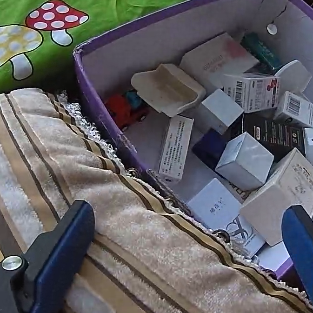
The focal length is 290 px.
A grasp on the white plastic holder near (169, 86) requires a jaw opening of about 6.7cm.
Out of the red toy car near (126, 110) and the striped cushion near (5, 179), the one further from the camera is the red toy car.
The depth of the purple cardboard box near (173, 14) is 27.7cm.
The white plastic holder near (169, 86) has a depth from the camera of 32.9cm.
